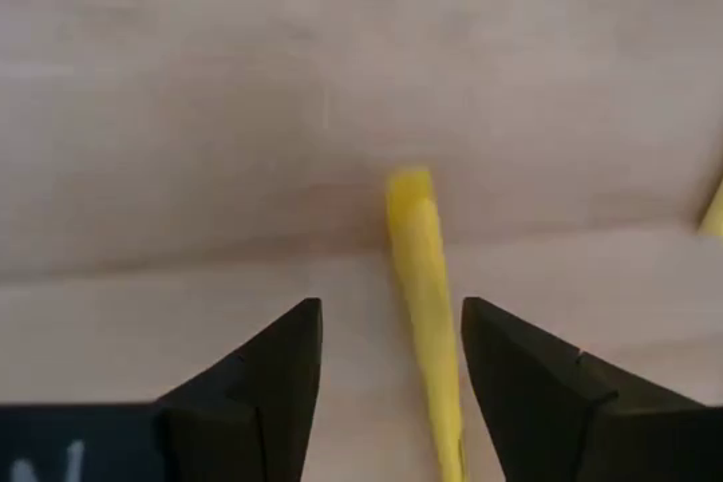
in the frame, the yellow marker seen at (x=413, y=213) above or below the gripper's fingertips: above
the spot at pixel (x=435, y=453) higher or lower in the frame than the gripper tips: lower
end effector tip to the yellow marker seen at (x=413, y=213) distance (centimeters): 2.9
